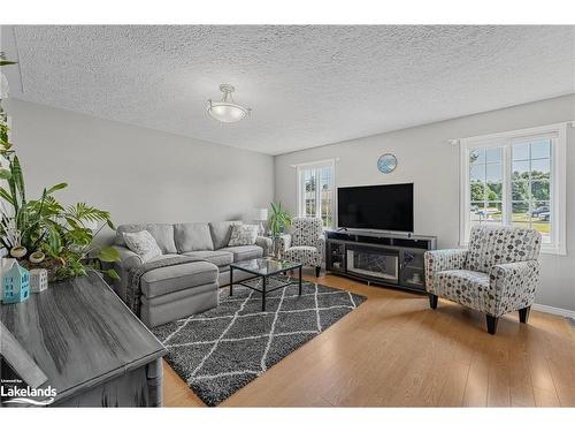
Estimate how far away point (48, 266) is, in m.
1.44
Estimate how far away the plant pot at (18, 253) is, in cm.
135.2
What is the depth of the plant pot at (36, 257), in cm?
138.7
